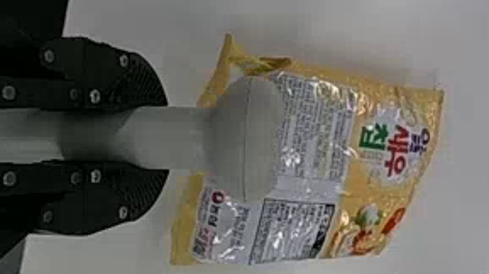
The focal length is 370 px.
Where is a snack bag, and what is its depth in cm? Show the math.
Location: (361, 126)
Opposite edges: (281, 259), (331, 70)
Size in pixels = sqrt((331 - 281)**2 + (259 - 70)**2) = 196 px
True size ~ 15.8 cm
Depth = focal length * true size / size in pixels = 370 * 15.8 / 196 = 29.8 cm
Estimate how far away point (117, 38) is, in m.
0.270
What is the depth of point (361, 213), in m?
0.319
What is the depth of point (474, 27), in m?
0.412
